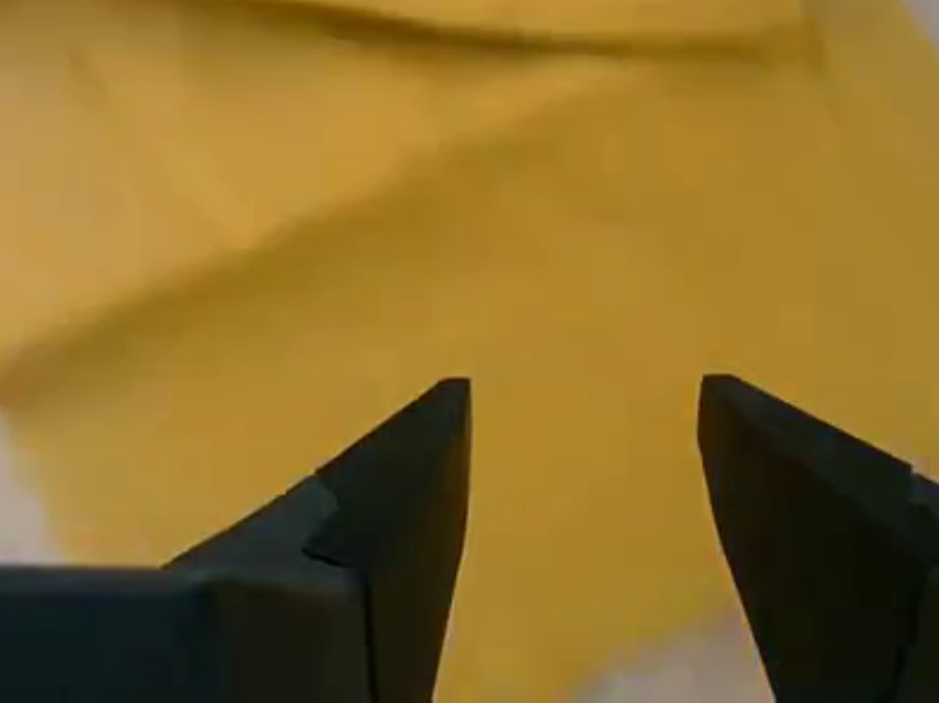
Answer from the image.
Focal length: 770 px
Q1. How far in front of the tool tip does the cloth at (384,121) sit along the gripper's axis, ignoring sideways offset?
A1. 91 mm along the approach axis.

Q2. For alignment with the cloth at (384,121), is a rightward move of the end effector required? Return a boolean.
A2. False

